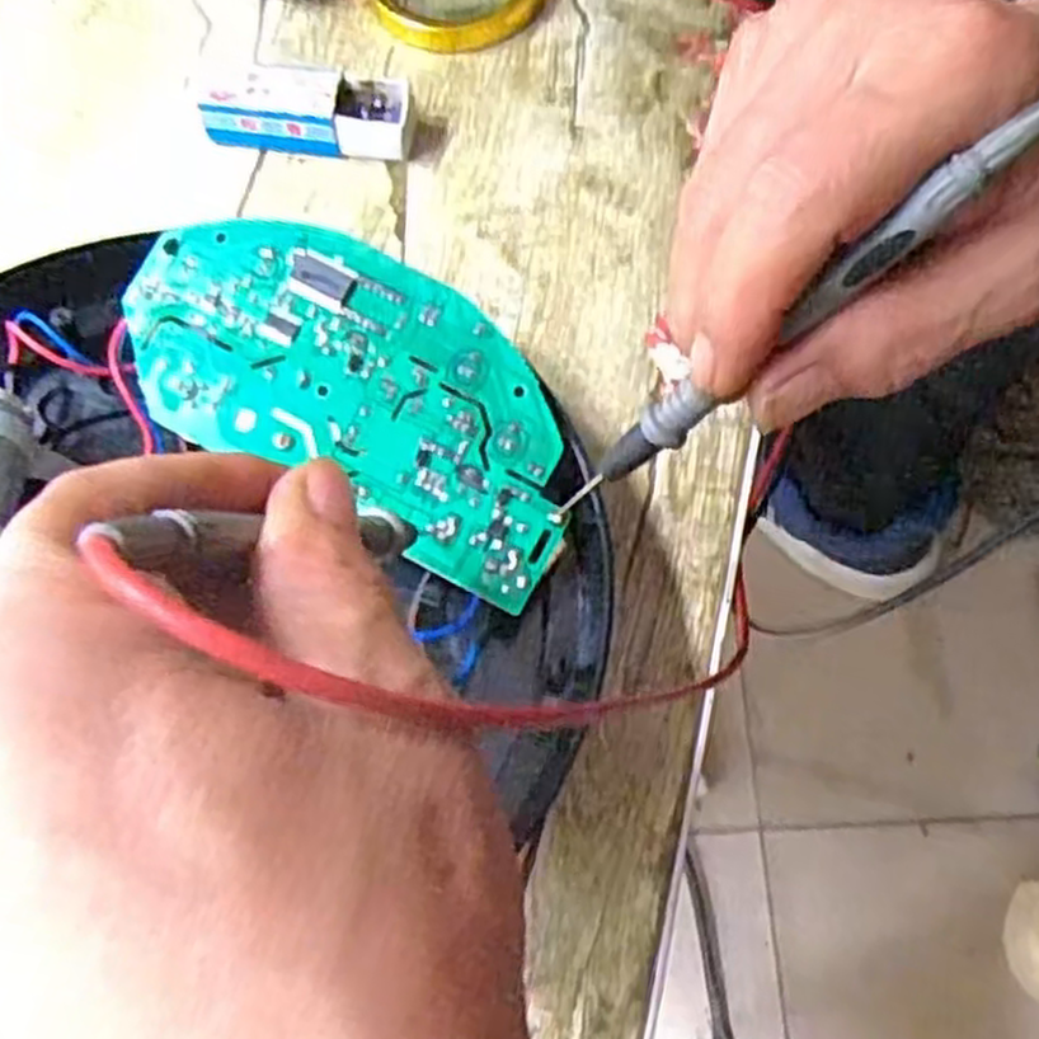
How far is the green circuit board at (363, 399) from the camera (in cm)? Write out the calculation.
Edges: (122, 295), (565, 531)
True size ≈ 14.4 cm
Apparent size = √((565 − 122)² + (531 − 295)²) = 502 px
Focal length ≈ 1000 px
Depth = focal length × true size / apparent size = 1000 × 14.4 / 502 = 28.7 cm
